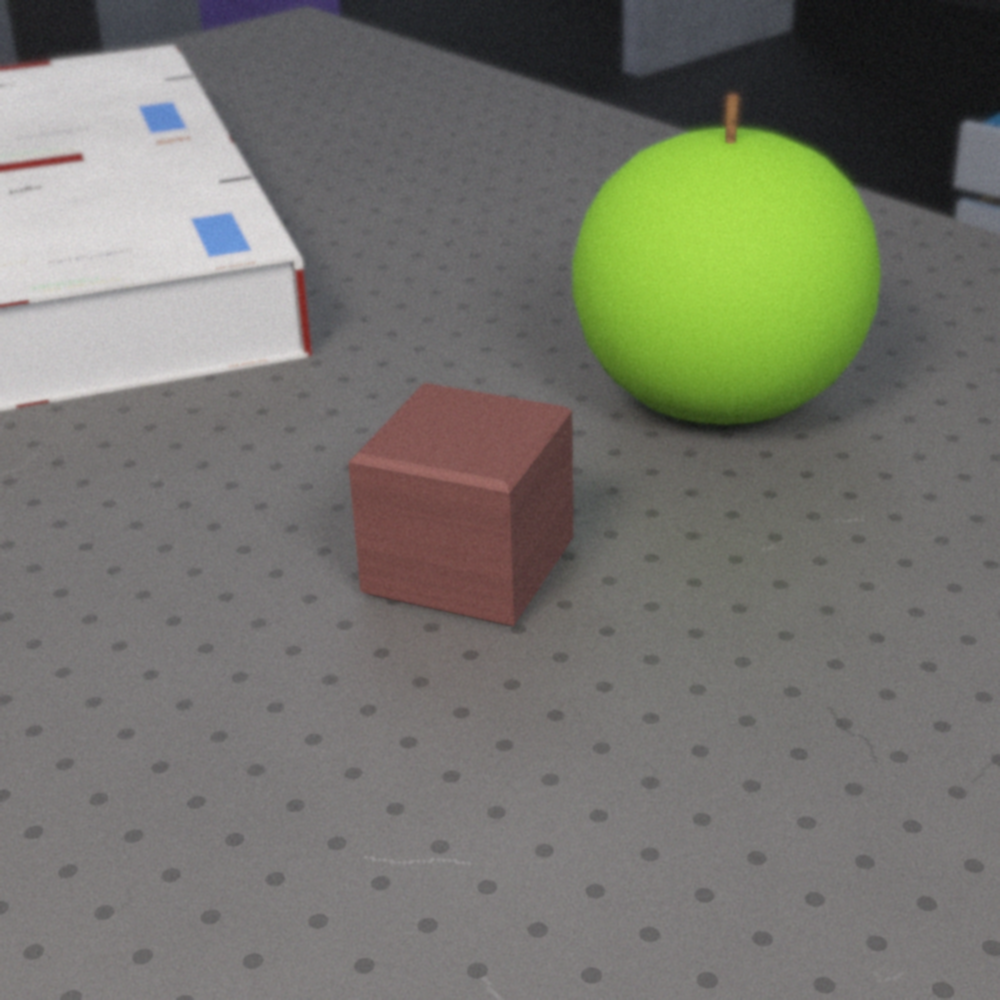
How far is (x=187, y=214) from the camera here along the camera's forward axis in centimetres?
42.3

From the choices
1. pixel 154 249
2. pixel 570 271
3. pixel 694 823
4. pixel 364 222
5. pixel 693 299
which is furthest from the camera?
pixel 364 222

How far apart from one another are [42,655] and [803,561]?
0.493ft

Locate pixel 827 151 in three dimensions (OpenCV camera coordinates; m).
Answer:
(0.588, -0.626, 2.921)

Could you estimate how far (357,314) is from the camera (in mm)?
432

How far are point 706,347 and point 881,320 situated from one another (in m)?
0.10

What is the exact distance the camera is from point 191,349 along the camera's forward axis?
40.3cm

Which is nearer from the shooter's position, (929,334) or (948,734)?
(948,734)

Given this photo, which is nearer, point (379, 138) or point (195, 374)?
point (195, 374)

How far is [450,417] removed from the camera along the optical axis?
1.035ft

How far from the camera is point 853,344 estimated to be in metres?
0.35

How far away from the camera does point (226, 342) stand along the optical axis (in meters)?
0.41

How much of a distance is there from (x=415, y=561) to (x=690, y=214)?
94mm

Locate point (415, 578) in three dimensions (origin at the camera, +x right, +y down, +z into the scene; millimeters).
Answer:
(-16, 15, 313)

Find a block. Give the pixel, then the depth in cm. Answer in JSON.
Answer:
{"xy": [464, 502], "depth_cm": 29.9}

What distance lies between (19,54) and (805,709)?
227.2 centimetres

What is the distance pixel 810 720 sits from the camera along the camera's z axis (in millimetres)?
286

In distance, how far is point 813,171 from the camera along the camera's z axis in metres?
0.35
